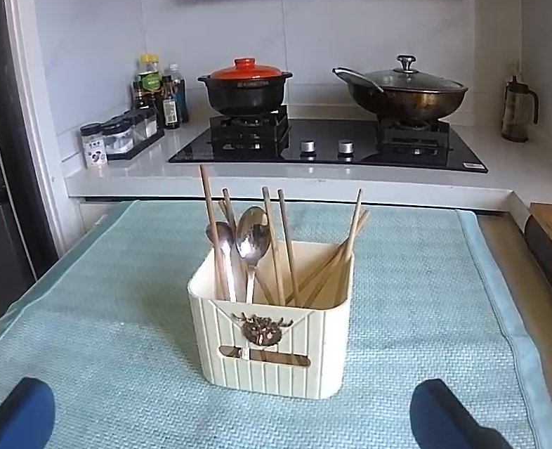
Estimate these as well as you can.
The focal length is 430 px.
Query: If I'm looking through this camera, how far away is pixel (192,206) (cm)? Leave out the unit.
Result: 91.9
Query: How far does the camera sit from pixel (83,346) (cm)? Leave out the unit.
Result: 52.4
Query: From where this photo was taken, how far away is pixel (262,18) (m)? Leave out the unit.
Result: 1.293
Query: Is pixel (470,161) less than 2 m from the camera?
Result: yes
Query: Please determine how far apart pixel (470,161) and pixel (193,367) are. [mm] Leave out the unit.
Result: 795
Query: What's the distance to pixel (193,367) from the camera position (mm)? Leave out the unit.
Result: 496
